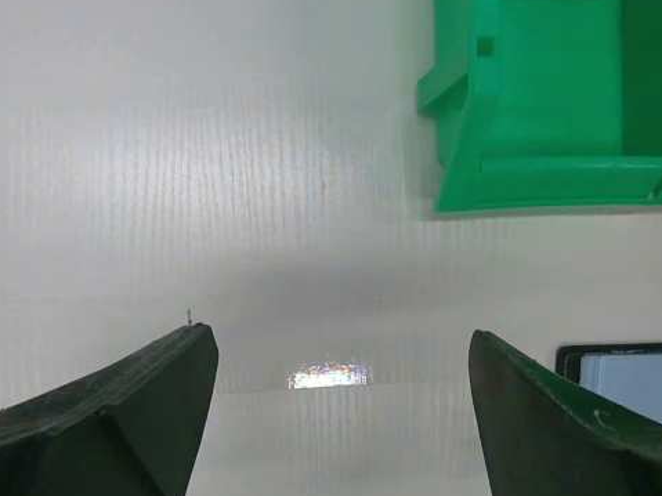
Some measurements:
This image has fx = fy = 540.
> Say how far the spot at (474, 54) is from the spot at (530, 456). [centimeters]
14.2 cm.
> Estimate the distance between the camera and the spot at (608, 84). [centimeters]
27.1 cm.
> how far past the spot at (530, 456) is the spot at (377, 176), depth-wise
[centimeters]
17.3 cm.
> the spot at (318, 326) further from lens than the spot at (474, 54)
Yes.
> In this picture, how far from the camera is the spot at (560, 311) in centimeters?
27.8 cm.
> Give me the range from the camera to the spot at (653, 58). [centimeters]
24.8 cm.
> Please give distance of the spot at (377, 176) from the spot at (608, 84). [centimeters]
12.7 cm.
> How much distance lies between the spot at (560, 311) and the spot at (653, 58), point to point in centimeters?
12.9 cm.
